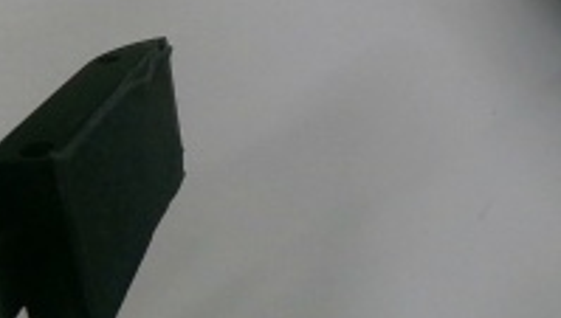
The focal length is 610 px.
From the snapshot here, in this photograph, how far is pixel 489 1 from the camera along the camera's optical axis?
0.728 ft

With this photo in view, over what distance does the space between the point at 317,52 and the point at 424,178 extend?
55 mm

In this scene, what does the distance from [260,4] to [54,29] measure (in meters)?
0.07

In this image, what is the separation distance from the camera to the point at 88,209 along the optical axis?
0.08m

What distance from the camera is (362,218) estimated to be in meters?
0.18

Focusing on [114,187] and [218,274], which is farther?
[218,274]

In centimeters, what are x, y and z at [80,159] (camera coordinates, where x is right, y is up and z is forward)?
(-2.3, 0.0, 7.6)

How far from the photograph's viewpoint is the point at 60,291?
0.261 ft

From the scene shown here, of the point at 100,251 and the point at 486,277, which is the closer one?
the point at 100,251

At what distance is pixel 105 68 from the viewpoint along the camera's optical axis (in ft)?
0.30

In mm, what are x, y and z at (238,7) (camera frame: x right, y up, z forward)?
(-14, 51, 205)

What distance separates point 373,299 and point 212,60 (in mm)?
88

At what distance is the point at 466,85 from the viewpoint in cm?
20.5

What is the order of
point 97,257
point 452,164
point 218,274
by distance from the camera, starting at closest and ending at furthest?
point 97,257
point 218,274
point 452,164

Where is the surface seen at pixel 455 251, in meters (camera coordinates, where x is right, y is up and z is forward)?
(0.052, -0.027, 0.180)

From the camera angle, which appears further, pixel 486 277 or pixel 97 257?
pixel 486 277

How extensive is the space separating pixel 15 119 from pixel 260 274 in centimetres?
8.1

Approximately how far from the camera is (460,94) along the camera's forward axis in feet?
0.67

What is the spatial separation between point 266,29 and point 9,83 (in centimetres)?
7.8

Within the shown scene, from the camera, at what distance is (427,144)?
0.634ft

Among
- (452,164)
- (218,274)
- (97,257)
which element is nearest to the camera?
(97,257)

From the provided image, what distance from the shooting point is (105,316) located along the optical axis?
0.275ft

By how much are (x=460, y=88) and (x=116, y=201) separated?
0.15 m
